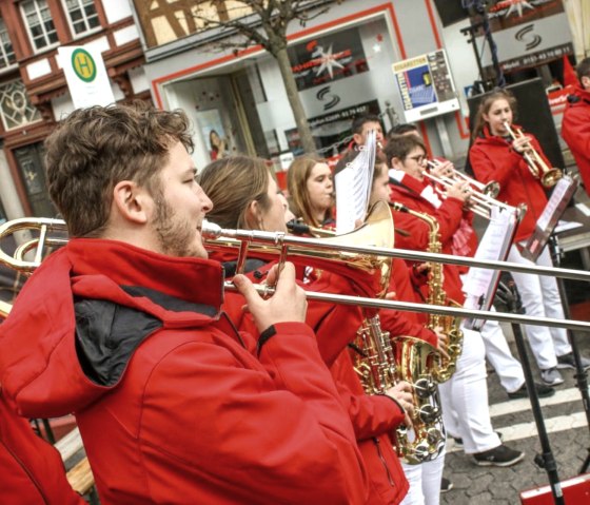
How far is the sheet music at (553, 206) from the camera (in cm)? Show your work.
Endpoints: (570, 177), (543, 230)
Real size ≈ 29.0 cm
Size in pixels = √((570 − 543)² + (230 − 177)²) = 59 px
Focal length ≈ 720 px
Depth = focal length × real size / size in pixels = 720 × 29.0 / 59 = 353.9 cm
